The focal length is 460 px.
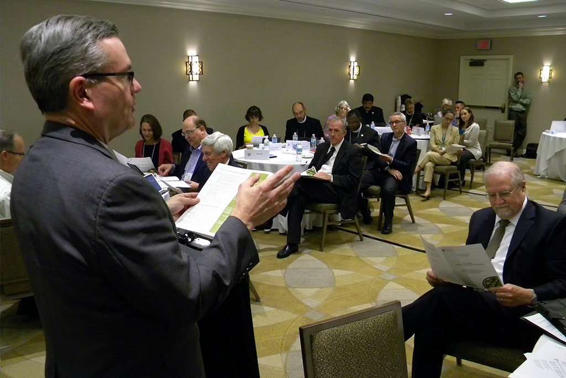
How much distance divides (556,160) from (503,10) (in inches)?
155

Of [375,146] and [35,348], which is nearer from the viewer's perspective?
[35,348]

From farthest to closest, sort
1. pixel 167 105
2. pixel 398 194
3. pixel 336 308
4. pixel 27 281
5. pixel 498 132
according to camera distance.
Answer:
pixel 498 132, pixel 167 105, pixel 398 194, pixel 336 308, pixel 27 281

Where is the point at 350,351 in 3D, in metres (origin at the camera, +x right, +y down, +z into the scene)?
(0.24, 0.57, 1.64)

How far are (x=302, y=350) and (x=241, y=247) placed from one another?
24.4 inches

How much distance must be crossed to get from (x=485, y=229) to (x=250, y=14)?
7031mm

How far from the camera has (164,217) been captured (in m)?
0.96

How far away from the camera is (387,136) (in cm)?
639

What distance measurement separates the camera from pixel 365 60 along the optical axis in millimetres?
11078

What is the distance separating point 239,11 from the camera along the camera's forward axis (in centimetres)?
827

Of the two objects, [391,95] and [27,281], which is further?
[391,95]

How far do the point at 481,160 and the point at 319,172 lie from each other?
443 cm

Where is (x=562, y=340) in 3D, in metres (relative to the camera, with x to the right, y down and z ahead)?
(1.05, 0.57, 1.74)

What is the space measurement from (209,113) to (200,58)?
956 millimetres

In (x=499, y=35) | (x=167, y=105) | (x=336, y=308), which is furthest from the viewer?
(x=499, y=35)

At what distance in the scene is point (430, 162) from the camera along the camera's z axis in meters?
7.36

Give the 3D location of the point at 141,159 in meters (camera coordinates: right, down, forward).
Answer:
(-1.46, -0.30, 4.81)

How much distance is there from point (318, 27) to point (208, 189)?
8.86m

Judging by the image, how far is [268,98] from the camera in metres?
9.08

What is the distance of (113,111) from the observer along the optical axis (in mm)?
973

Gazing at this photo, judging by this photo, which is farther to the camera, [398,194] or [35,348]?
[398,194]

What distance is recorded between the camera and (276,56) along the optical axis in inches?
357

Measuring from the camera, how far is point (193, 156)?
16.2 ft
